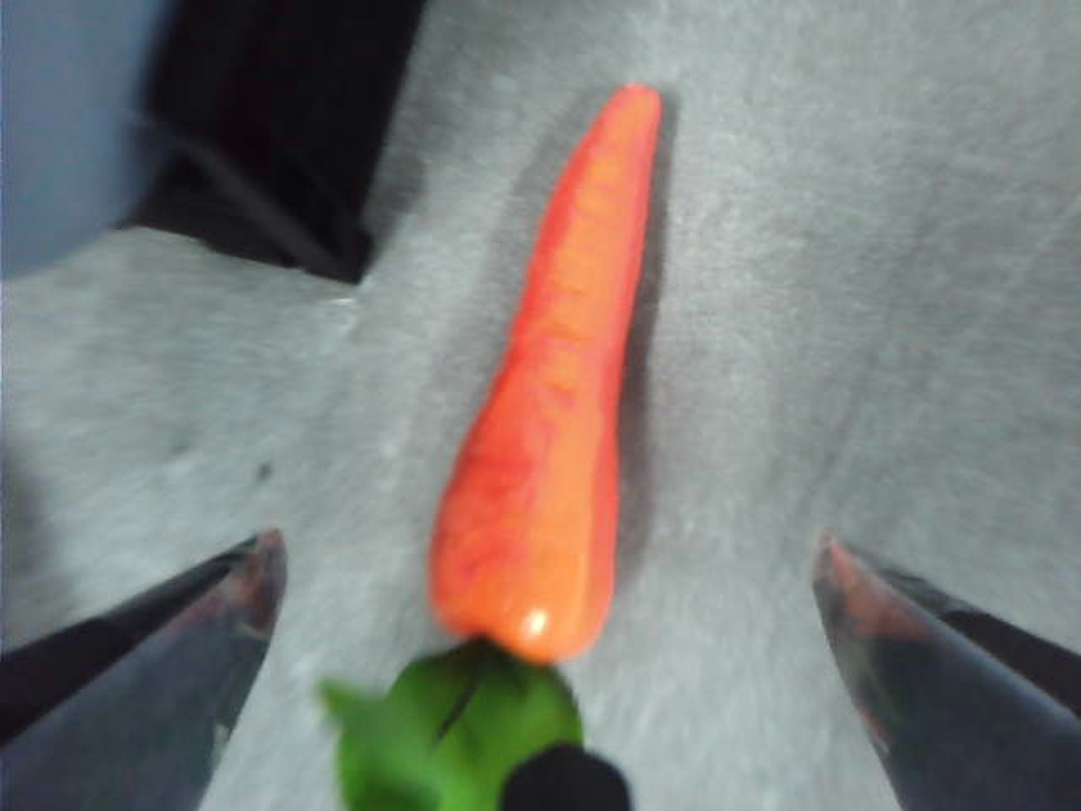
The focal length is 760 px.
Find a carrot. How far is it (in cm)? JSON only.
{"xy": [524, 544], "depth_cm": 15.5}
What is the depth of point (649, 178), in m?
0.193
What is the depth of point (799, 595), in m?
0.184
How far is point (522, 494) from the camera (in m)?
0.158
